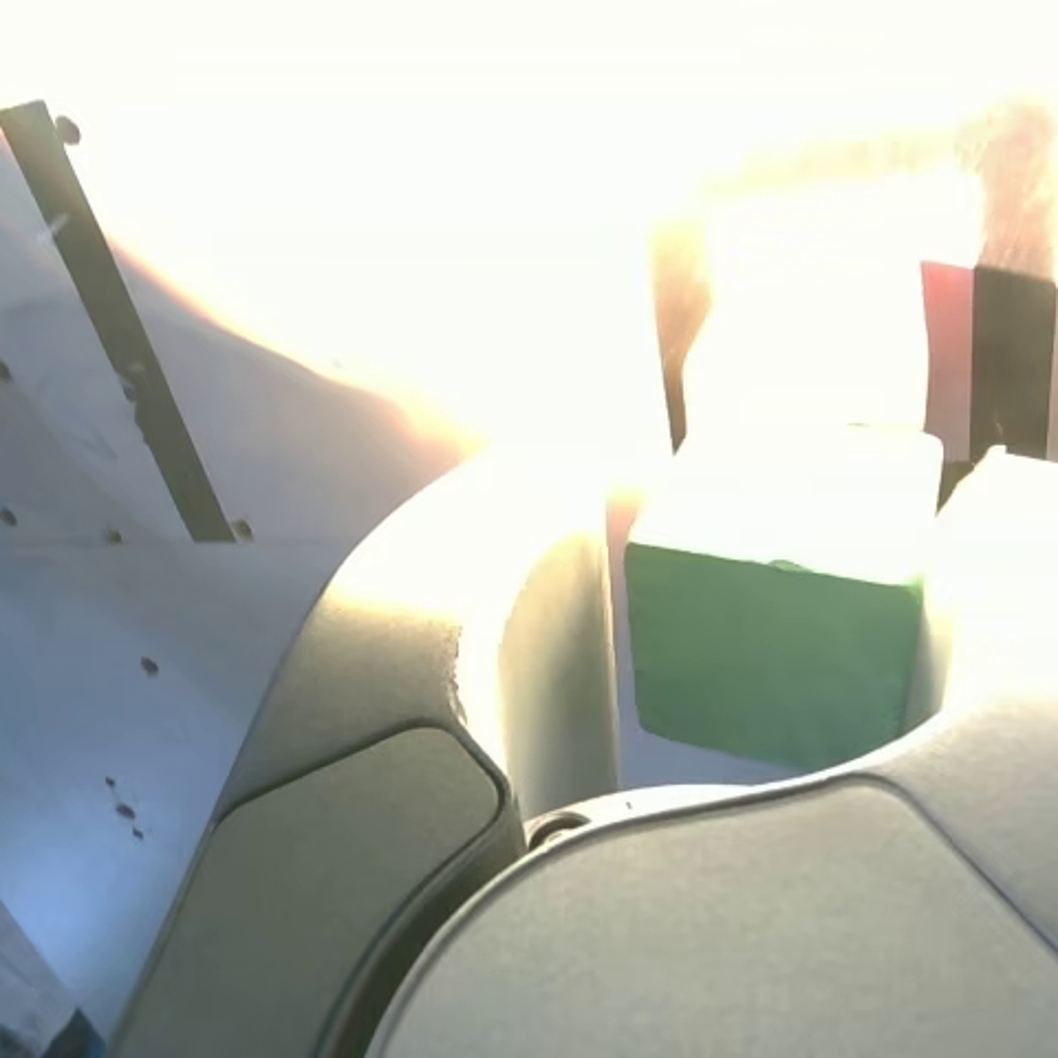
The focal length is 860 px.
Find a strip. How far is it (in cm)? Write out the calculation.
Pixel: (29, 126)
Opposite edges: (18, 107), (214, 540)
Size in pixels = sqrt((214 - 18)^2 + (540 - 107)^2) = 475 px
Real size ≈ 14.8 cm
Distance from the camera = focal length * real size / size in pixels = 860 * 14.8 / 475 = 26.8 cm
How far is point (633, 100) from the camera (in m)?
0.20
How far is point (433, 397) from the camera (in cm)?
26.2
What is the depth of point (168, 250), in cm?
26.2
